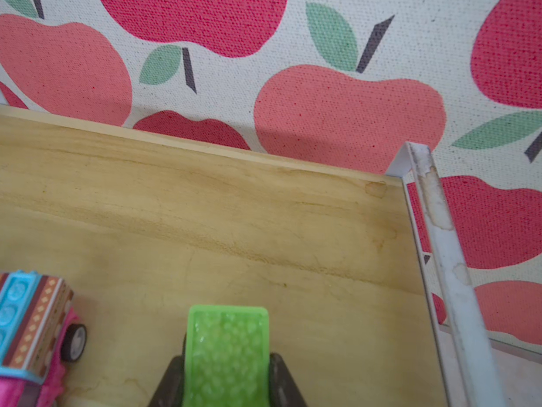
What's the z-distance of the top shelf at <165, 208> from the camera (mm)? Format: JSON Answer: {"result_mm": 156}
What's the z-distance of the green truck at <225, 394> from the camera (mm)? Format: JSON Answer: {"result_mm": 80}
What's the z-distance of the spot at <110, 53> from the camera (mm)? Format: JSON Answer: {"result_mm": 310}
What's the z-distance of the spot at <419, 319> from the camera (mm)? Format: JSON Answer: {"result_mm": 144}
